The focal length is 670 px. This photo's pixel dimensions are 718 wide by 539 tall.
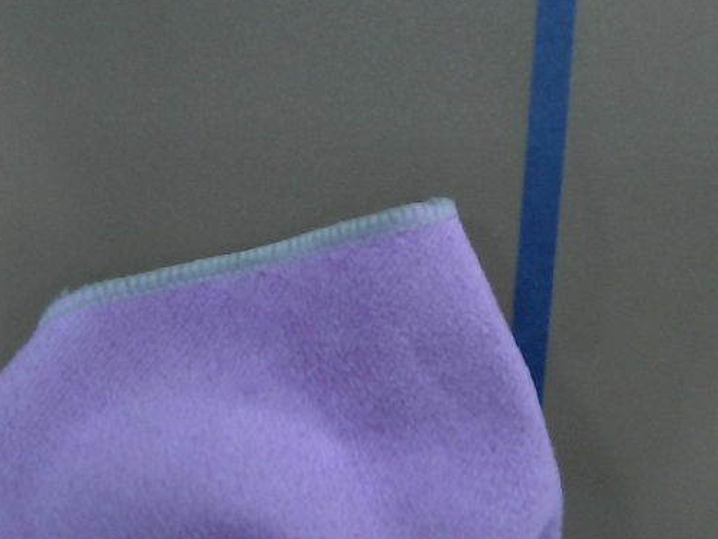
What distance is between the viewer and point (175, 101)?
17.6 centimetres

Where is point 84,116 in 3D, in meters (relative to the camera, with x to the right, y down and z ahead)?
(-0.074, -0.041, 0.176)

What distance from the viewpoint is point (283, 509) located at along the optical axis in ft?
0.49

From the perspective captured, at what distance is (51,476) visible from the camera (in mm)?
157

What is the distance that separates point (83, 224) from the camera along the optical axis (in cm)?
17.9

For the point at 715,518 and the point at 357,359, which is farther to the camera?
the point at 715,518

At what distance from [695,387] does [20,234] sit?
18.8 centimetres

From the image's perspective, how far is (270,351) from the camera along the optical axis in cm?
16.8

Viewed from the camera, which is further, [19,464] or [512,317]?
[512,317]

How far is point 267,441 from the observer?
0.16 meters

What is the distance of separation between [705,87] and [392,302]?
9.9 centimetres

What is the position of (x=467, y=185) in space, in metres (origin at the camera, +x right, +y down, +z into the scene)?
(0.029, -0.022, 0.179)

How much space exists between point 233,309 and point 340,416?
1.51 inches

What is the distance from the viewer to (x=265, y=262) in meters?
0.17

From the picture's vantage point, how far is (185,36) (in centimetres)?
17.4

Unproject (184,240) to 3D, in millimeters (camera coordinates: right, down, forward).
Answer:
(-48, -8, 180)

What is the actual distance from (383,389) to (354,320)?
1.8 cm

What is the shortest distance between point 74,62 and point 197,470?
0.364 ft

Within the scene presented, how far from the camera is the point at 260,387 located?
0.542ft

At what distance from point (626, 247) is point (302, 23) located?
0.10m
